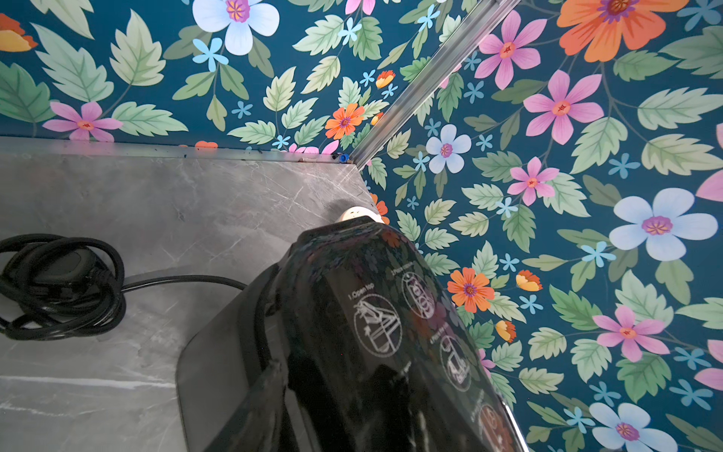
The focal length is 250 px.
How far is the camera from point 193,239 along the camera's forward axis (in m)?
0.303

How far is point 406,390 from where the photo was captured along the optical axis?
0.090 meters

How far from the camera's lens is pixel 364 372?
3.46 inches

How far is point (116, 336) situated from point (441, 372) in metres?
0.279

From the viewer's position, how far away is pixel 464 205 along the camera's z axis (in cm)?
49.9

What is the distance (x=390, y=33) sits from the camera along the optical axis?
1.239ft

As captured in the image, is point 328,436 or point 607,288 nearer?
point 328,436

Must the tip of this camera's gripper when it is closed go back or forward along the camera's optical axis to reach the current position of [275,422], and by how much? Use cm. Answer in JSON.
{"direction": "back", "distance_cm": 1.8}

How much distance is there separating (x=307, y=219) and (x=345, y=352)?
34.5cm

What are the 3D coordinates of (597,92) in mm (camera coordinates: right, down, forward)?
(341, -174, 348)

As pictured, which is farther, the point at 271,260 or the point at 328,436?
the point at 271,260

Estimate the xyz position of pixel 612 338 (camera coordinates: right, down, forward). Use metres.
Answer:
(0.401, 0.157, 0.384)

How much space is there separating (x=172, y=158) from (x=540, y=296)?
23.94 inches

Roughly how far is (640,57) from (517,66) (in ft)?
0.444

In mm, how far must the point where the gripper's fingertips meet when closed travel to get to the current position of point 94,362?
251

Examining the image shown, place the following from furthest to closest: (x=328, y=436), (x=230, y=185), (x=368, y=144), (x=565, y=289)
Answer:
(x=368, y=144) → (x=565, y=289) → (x=230, y=185) → (x=328, y=436)

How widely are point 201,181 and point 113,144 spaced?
9.7 centimetres

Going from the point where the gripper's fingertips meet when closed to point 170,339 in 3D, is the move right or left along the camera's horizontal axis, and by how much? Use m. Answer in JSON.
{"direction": "left", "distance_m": 0.176}

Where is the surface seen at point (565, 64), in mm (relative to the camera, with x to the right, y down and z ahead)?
(311, -220, 365)

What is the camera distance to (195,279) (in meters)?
0.282

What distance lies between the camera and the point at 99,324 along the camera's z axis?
0.212 metres

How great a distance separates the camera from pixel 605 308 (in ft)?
1.261

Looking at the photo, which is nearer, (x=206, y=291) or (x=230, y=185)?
(x=206, y=291)

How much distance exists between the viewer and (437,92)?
19.57 inches

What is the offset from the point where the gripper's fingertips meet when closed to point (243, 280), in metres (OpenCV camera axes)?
(-0.132, 0.010, 0.219)

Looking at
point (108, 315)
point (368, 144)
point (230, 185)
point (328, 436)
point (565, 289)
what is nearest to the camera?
point (328, 436)

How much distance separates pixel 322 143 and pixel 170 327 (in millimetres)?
396
